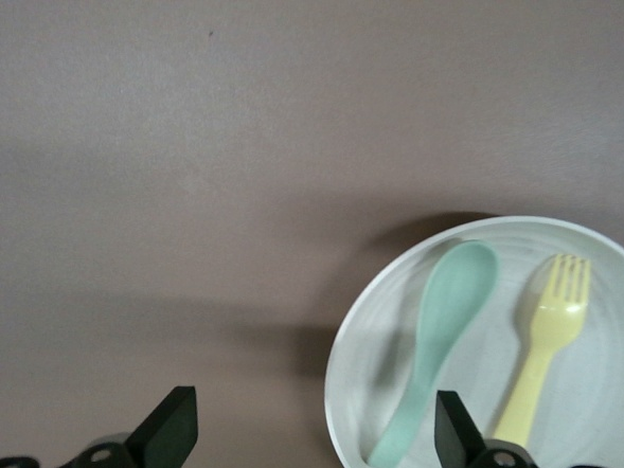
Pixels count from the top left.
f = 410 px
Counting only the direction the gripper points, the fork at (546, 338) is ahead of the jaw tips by 7.4 cm.
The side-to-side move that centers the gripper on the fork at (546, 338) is 12.8 cm right.
